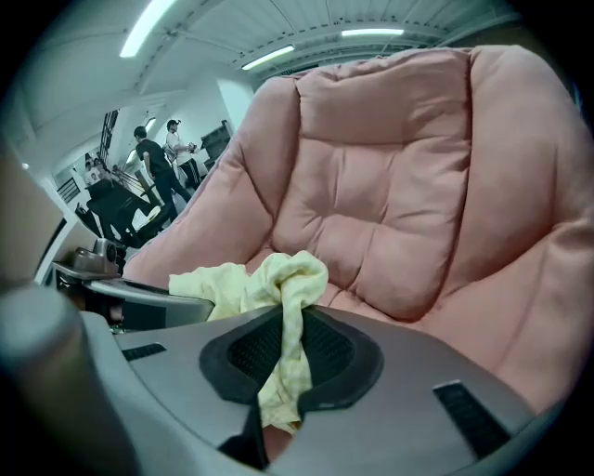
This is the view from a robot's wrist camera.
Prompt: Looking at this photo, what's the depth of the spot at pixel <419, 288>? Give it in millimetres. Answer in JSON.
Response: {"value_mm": 150}

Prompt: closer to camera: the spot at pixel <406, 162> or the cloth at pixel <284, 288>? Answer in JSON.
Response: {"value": "cloth at pixel <284, 288>"}

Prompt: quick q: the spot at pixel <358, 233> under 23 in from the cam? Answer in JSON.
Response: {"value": true}

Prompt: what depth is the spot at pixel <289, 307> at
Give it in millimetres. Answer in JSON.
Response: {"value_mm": 92}

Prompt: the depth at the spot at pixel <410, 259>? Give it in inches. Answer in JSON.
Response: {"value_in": 6.4}

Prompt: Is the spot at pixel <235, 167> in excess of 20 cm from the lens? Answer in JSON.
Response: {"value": true}

